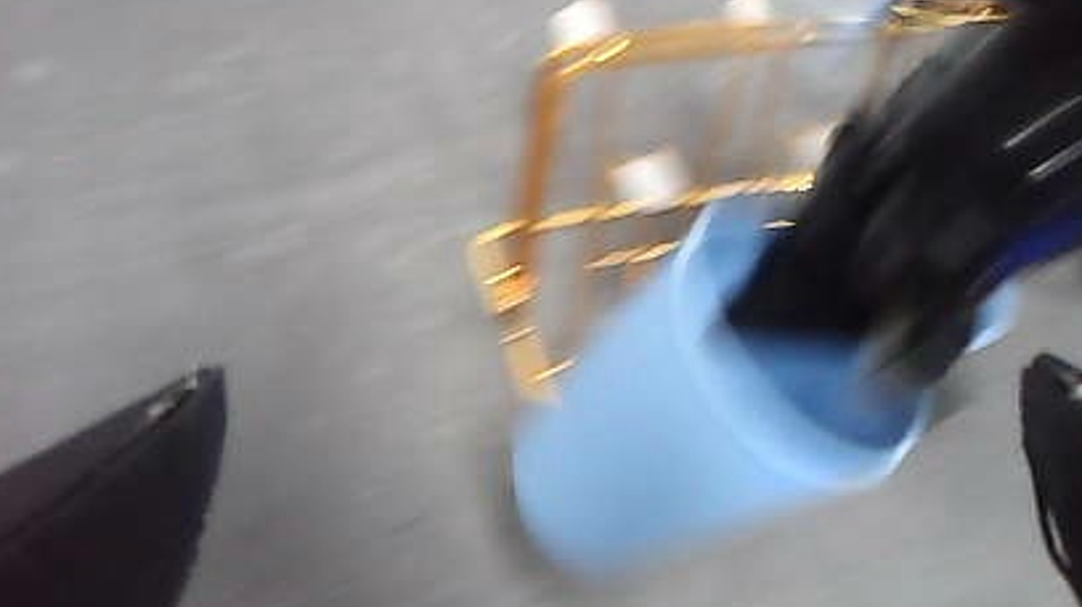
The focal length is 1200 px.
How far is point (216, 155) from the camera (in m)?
0.634
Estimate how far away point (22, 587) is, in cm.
9.4
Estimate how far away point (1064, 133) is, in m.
0.274
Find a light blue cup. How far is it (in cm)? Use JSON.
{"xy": [696, 428], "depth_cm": 34.1}
